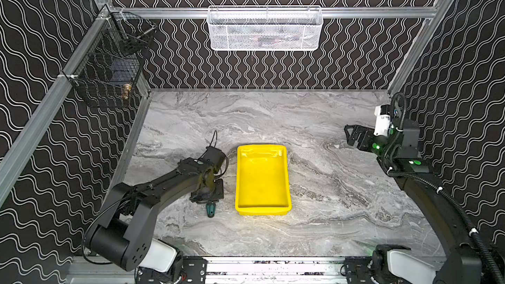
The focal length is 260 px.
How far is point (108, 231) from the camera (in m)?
0.45
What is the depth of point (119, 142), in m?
1.05
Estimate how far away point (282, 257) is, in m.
0.79
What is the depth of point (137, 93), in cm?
123.2
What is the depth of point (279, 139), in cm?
105.8
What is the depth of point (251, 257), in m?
0.79
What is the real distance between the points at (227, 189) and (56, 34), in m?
0.69
